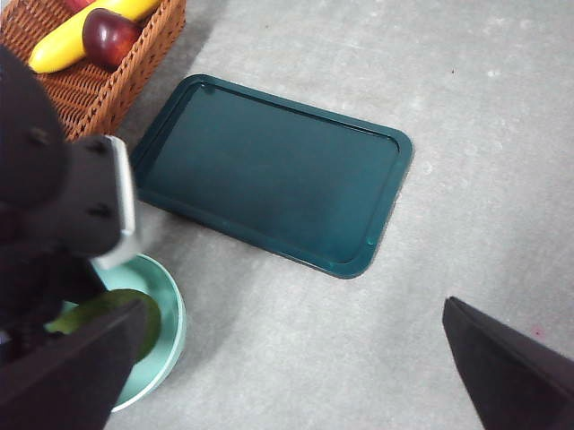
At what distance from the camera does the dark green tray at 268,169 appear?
16.2 in
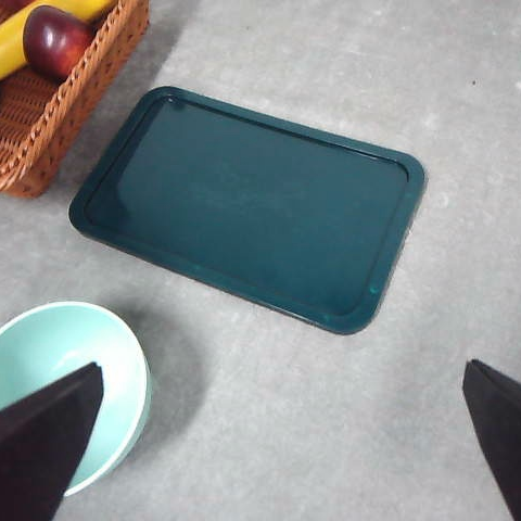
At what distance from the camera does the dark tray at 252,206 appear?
16.1 in
